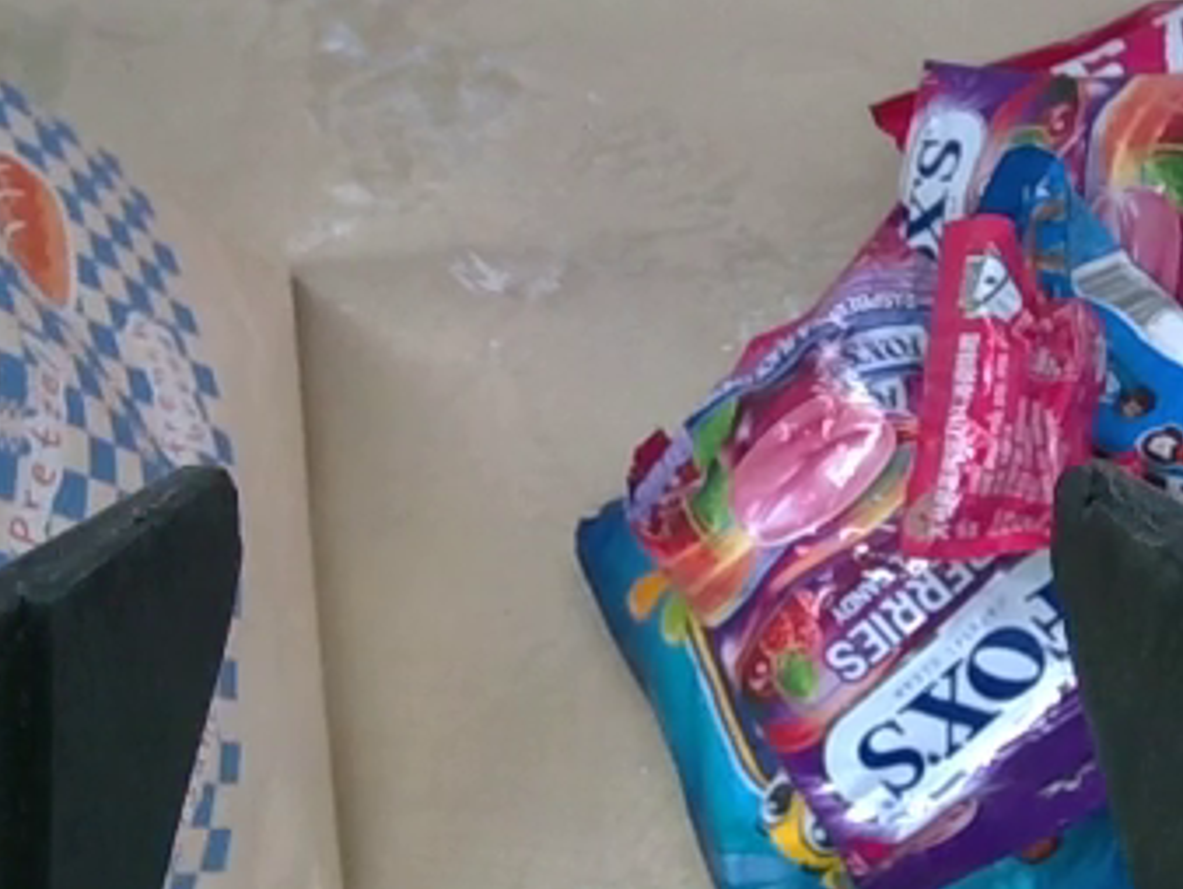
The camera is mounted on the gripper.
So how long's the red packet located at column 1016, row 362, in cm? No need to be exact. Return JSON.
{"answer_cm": 7}
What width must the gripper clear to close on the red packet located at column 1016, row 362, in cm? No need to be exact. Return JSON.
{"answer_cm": 4}
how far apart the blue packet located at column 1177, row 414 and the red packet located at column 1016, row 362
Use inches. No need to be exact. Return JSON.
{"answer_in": 2}
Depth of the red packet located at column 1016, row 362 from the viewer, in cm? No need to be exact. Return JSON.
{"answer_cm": 33}
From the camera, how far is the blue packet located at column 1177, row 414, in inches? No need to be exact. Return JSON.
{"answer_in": 14}
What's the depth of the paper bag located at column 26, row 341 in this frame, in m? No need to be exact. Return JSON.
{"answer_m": 0.34}
